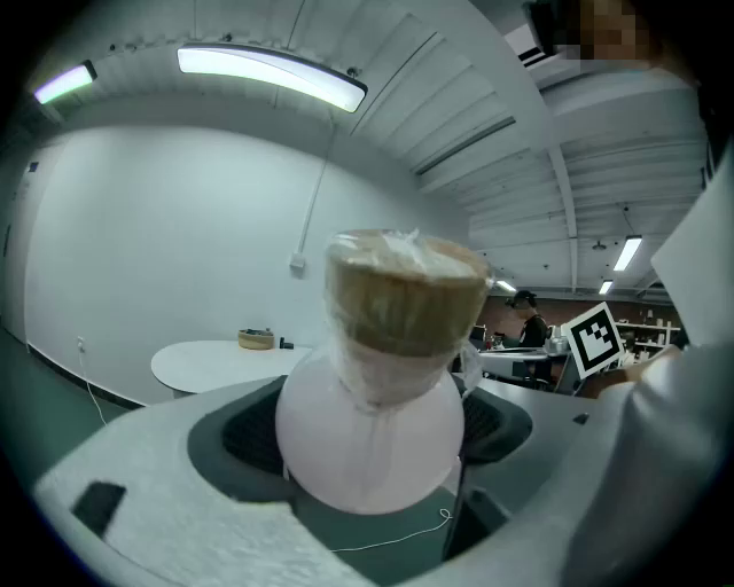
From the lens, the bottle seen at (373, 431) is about 59 mm away.
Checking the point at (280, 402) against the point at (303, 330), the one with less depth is the point at (280, 402).
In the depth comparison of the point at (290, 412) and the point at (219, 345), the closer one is the point at (290, 412).
